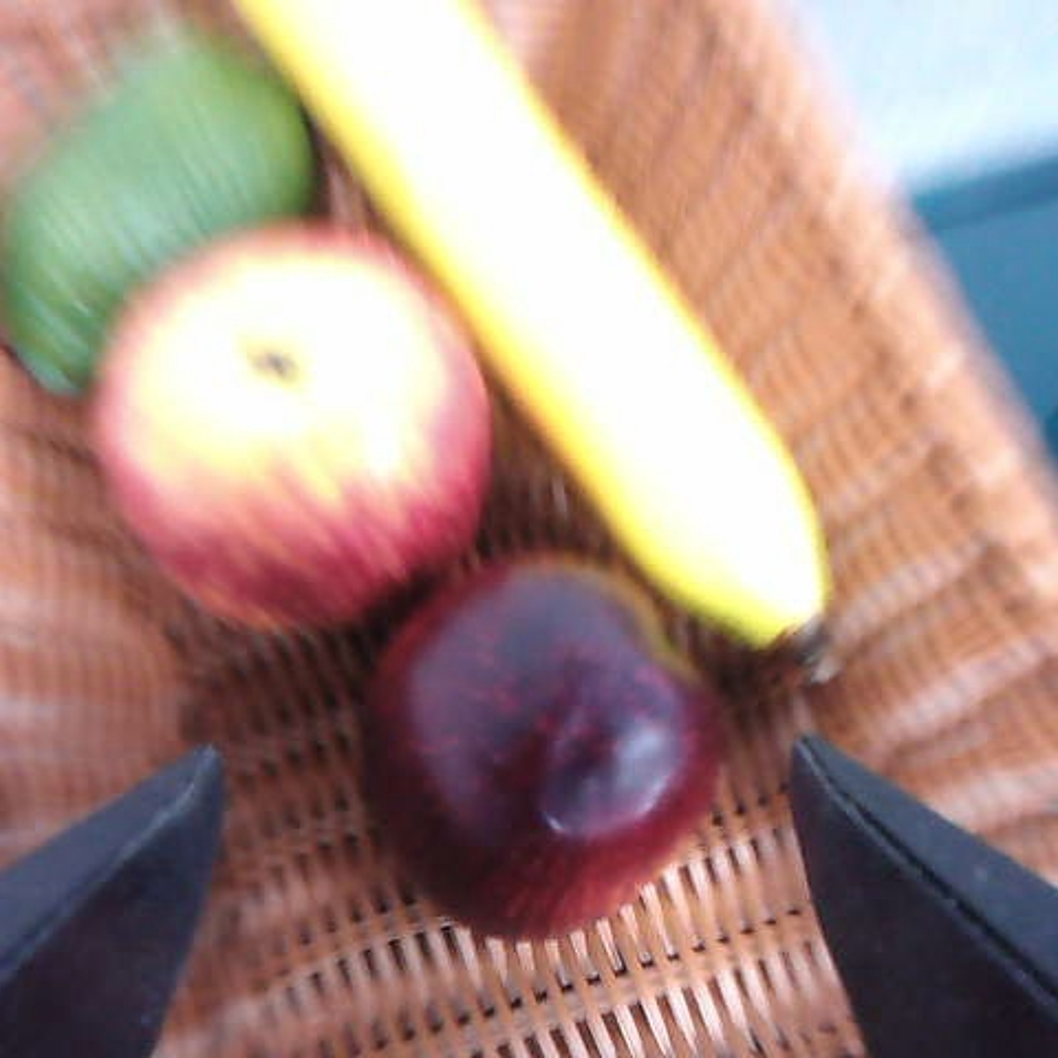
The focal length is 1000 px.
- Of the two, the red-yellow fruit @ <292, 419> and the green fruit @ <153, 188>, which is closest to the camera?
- Of the green fruit @ <153, 188> and the red-yellow fruit @ <292, 419>, the one nearer the lens is the red-yellow fruit.
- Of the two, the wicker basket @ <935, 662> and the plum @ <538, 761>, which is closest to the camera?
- Of the plum @ <538, 761> and the wicker basket @ <935, 662>, the one nearer the lens is the plum.
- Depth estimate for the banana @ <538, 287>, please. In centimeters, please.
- In this image, the depth of the banana @ <538, 287> is roughly 19.7 cm.
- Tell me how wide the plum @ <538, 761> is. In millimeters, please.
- The plum @ <538, 761> has a width of 55 mm.
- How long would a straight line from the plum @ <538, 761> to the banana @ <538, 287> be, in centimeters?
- Measured in 3D, the distance from the plum @ <538, 761> to the banana @ <538, 287> is 9.5 cm.
